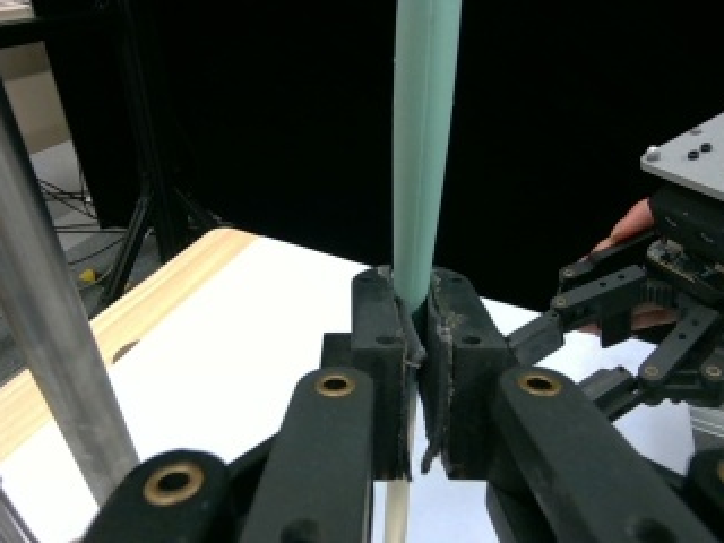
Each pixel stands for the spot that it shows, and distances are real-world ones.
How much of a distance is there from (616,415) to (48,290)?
21.3 cm

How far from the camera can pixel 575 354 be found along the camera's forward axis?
0.470 metres

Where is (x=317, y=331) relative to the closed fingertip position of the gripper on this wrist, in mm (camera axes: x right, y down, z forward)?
(-57, 56, 408)

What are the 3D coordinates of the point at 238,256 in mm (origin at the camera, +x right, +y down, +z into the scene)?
(-163, -20, 653)

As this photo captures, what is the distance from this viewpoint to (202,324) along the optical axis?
1.771ft

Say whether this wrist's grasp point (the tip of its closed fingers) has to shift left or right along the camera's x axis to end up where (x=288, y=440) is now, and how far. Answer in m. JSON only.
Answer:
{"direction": "left", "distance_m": 0.020}

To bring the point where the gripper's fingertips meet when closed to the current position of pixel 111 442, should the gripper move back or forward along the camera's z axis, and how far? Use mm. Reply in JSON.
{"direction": "forward", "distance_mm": 43}

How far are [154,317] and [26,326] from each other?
0.463m

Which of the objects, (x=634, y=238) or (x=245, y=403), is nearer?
(x=634, y=238)

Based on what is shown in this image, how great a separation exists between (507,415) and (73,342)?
119mm

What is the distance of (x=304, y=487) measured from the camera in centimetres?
5.3

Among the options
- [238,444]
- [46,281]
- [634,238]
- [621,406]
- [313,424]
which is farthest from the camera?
[238,444]

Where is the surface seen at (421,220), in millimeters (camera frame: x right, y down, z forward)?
(11, -9, 89)

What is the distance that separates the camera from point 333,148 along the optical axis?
4.072 feet

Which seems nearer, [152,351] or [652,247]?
[652,247]

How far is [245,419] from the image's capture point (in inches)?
16.91

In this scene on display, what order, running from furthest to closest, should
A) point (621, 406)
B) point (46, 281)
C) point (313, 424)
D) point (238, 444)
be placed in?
point (238, 444), point (621, 406), point (46, 281), point (313, 424)

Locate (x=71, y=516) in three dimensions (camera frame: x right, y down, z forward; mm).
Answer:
(-215, 181, 361)

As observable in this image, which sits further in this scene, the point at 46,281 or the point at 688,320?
the point at 688,320

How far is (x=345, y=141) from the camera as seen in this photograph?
122.0cm

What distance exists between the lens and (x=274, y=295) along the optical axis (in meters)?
0.577

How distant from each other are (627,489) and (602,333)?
23.4 cm

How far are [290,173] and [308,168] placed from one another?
60mm

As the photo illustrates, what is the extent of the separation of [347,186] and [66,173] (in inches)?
45.23

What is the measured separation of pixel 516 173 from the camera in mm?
1100

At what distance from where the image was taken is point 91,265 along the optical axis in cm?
186.7

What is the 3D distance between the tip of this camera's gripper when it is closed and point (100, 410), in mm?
103
